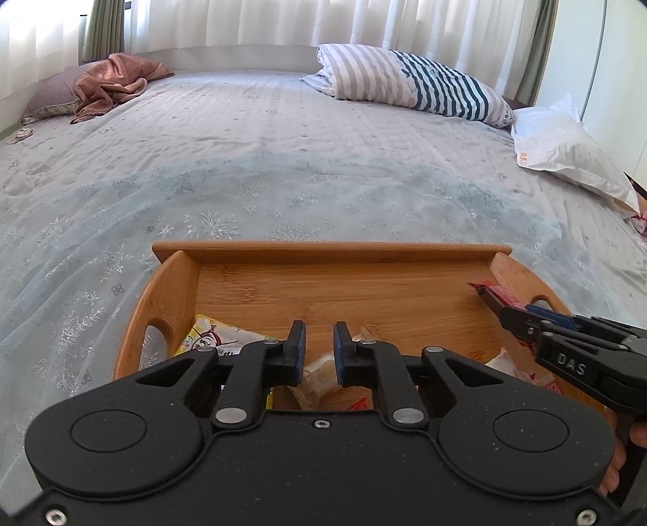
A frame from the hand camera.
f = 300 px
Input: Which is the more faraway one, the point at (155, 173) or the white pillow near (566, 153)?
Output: white pillow near (566, 153)
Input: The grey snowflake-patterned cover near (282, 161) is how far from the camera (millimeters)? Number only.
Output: 414
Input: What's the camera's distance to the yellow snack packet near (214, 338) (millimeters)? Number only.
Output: 175
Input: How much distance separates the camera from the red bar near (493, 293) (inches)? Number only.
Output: 9.1
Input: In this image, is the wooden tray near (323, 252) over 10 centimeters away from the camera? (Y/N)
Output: Y.
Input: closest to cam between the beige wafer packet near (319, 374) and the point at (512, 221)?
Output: beige wafer packet near (319, 374)
